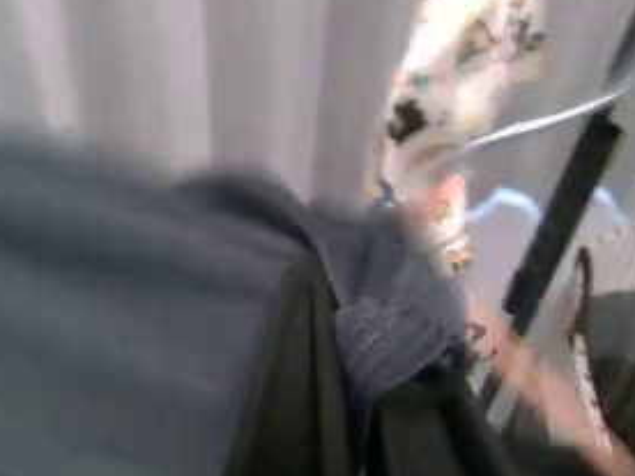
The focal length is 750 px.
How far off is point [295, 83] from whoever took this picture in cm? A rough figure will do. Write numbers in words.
One hundred forty centimetres

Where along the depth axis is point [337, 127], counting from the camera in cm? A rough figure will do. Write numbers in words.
One hundred forty-eight centimetres

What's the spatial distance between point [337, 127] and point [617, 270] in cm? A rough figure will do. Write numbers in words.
Fifty-nine centimetres

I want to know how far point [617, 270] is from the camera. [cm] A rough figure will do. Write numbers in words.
One hundred eighteen centimetres

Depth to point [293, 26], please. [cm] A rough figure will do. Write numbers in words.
One hundred thirty-two centimetres

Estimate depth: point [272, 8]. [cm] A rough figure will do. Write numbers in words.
One hundred twenty-nine centimetres

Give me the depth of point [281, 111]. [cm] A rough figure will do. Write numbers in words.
One hundred forty-four centimetres

